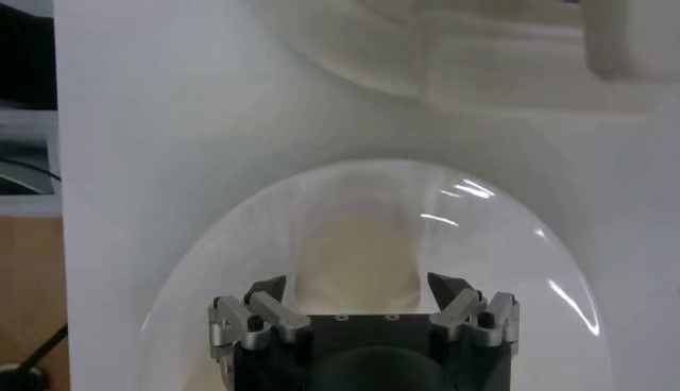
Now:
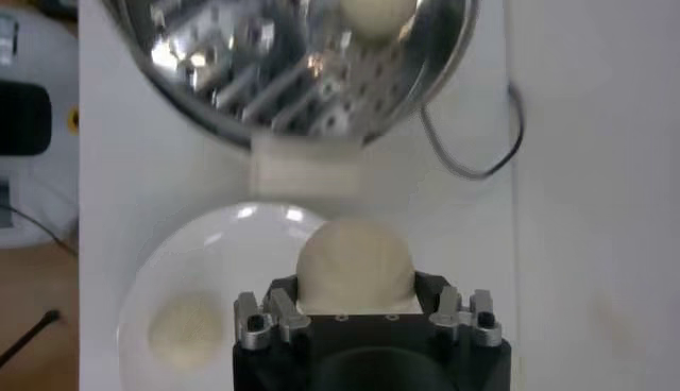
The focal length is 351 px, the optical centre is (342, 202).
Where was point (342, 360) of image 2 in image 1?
on the gripper
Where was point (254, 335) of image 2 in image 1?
on the gripper
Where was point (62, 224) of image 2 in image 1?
hidden
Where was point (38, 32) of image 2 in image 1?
out of view
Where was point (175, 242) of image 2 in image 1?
[228, 235]
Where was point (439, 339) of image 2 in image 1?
on the gripper
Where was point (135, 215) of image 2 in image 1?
[158, 181]
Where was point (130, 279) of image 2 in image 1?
[152, 297]
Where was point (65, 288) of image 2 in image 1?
hidden
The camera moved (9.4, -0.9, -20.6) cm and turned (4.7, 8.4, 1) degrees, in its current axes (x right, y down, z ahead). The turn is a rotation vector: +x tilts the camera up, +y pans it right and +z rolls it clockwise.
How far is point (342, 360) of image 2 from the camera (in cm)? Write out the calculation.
In image 1: it moves with the camera, so can't triangulate
Estimated depth: about 13.2 cm
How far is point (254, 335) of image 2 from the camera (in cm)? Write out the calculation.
In image 1: it moves with the camera, so can't triangulate
Estimated depth: about 14.2 cm
